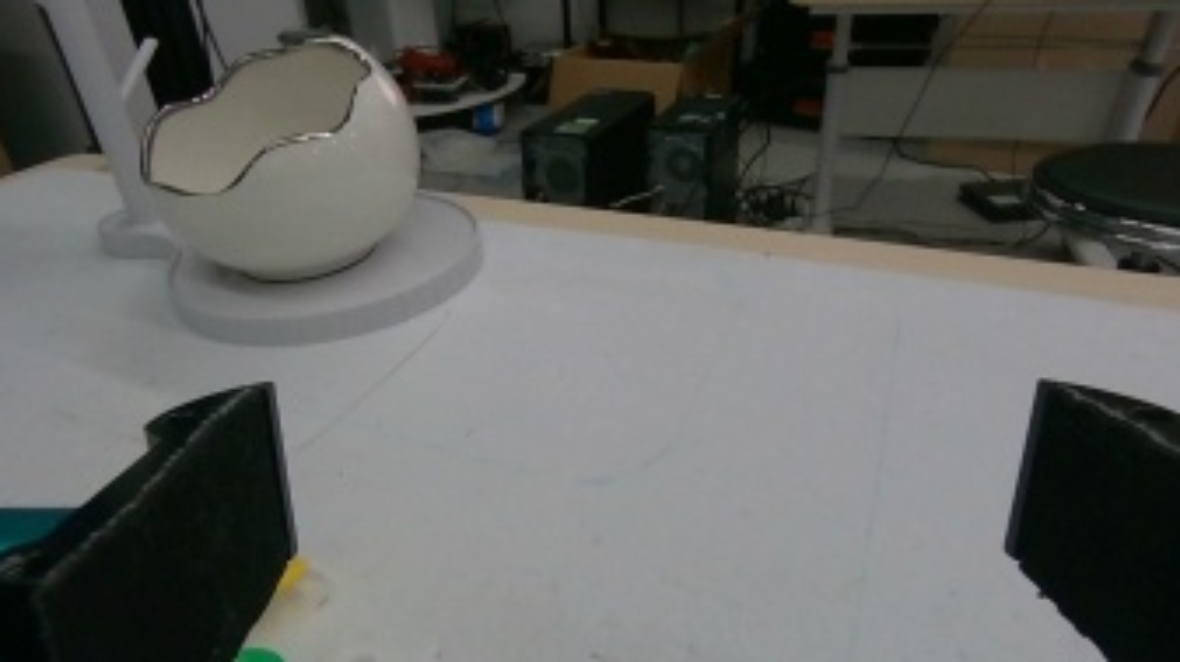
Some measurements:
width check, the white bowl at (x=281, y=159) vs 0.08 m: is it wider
Yes
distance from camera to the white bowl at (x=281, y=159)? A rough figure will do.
33 cm from the camera.
